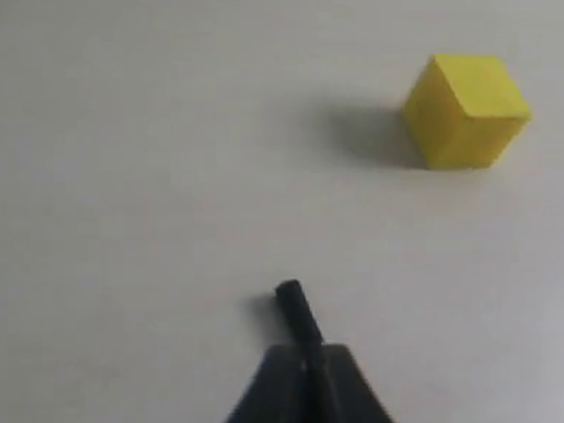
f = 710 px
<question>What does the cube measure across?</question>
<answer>8.6 cm</answer>
